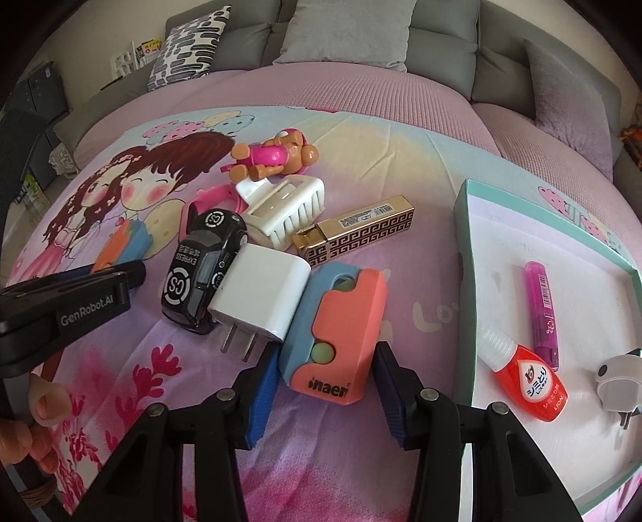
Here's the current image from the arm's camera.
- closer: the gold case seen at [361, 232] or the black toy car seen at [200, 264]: The black toy car
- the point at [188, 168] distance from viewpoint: 20.6 cm
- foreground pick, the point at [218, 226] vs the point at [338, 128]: The point at [218, 226]
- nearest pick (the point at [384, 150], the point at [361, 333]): The point at [361, 333]
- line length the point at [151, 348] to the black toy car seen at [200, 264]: 6.5 cm
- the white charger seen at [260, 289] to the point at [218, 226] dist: 4.6 cm
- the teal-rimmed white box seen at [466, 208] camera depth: 13.6 cm
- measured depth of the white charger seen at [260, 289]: 11.6 cm
